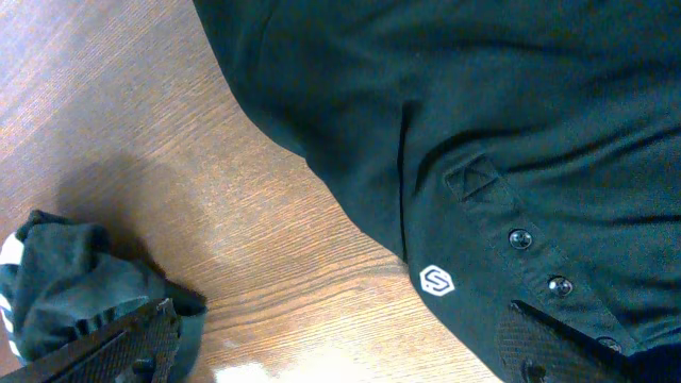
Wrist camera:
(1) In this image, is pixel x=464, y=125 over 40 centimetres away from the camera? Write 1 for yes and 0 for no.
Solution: 0
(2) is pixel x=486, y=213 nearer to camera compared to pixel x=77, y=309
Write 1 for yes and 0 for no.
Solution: 1
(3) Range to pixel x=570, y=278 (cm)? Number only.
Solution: 20.0
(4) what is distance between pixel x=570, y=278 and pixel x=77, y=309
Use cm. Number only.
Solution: 38.5
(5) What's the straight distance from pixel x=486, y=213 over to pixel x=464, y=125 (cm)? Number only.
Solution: 5.4
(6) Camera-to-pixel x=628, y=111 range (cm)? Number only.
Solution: 17.9
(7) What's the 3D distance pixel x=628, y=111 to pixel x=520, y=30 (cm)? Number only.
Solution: 7.0
